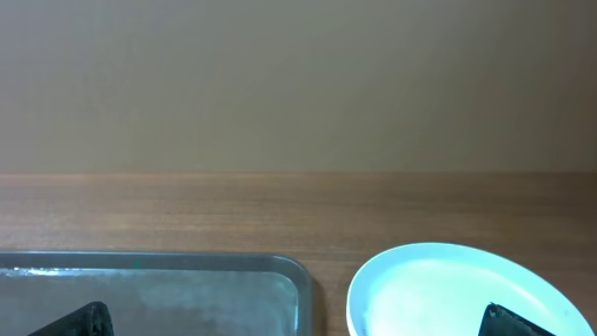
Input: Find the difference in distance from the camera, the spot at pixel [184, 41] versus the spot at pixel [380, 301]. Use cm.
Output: 21.7 centimetres
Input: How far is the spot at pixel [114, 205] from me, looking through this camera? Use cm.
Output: 54.2 centimetres
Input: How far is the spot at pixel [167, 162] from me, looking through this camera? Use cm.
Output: 64.0 centimetres
